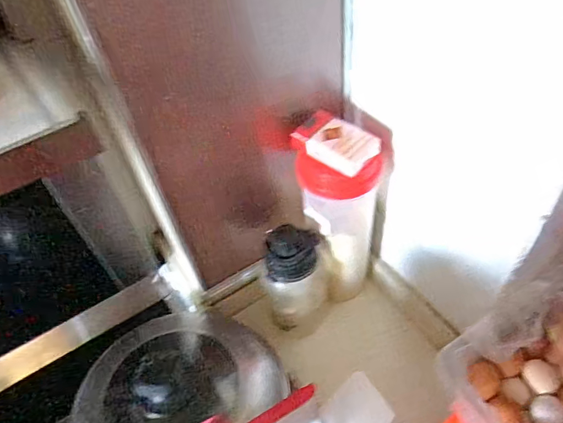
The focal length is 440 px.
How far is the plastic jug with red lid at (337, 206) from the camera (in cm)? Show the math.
Edges: (320, 109), (357, 294)
Real size ≈ 25.8 cm
Size in pixels = √((357 − 320)² + (294 − 109)²) = 189 px
Distance = focal length × real size ÷ size in pixels = 440 × 25.8 ÷ 189 = 60.1 cm
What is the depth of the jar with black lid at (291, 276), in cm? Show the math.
Edges: (284, 224), (304, 324)
Real size ≈ 13.8 cm
Size in pixels = √((304 − 284)² + (324 − 224)²) = 102 px
Distance = focal length × real size ÷ size in pixels = 440 × 13.8 ÷ 102 = 59.5 cm
